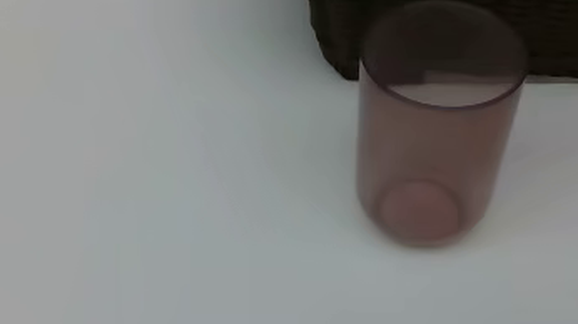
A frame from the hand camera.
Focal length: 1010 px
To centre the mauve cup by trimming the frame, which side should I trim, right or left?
Left

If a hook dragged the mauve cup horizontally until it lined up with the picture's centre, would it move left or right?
Left

